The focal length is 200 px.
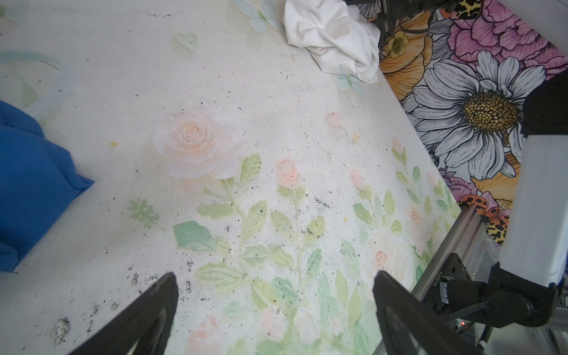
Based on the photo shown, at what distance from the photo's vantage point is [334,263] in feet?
1.020

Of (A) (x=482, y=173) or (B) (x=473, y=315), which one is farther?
(A) (x=482, y=173)

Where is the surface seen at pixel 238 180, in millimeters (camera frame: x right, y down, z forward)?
(-56, 12, 284)

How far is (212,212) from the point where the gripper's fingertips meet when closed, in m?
0.181

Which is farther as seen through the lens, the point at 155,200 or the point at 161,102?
the point at 161,102

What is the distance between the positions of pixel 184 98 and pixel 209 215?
0.530 ft

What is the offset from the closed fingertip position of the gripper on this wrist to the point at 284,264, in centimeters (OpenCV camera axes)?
(1.0, 6.9, 18.1)

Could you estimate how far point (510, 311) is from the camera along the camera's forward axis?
293 mm

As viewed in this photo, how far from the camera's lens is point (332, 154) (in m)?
0.386

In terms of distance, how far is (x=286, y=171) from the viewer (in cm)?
32.5

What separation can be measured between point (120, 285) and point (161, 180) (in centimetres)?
10.6

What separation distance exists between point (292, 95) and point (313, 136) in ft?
0.285

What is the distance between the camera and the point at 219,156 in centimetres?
28.3

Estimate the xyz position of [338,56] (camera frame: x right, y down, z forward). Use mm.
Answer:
(136, -239, 443)

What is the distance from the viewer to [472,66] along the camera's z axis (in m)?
0.492

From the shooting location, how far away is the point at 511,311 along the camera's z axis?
0.958 feet

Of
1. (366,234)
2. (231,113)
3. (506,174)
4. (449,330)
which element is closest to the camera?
(449,330)

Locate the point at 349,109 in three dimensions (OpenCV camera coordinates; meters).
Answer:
(0.166, -0.133, 0.457)

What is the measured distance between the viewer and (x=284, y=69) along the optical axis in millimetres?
401

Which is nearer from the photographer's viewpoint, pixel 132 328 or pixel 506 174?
pixel 132 328

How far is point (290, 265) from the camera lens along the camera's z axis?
0.279 metres

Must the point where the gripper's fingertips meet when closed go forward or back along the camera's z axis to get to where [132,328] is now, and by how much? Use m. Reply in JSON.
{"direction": "back", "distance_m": 0.028}

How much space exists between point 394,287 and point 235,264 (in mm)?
205

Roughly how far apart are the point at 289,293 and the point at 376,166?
0.307 m

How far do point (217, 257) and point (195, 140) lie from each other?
0.486 ft

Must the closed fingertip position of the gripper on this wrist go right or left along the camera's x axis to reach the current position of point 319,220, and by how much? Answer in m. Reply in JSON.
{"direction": "right", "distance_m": 0.068}

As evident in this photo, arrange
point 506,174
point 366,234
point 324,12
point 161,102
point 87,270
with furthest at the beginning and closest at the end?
1. point 506,174
2. point 324,12
3. point 366,234
4. point 161,102
5. point 87,270
